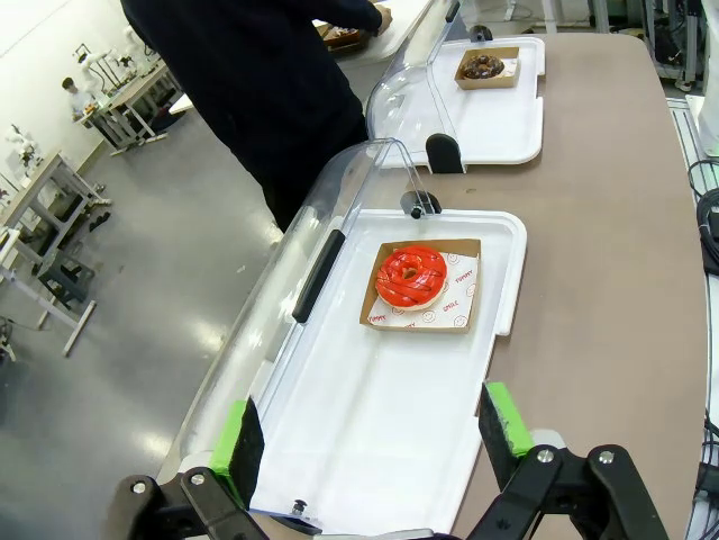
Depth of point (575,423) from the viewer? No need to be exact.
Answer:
About 0.4 metres.
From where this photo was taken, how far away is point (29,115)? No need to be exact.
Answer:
About 3.6 metres.
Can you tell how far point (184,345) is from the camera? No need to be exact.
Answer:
About 2.0 metres.
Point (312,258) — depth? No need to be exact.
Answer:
About 0.4 metres.
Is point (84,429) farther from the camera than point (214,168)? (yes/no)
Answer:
No.
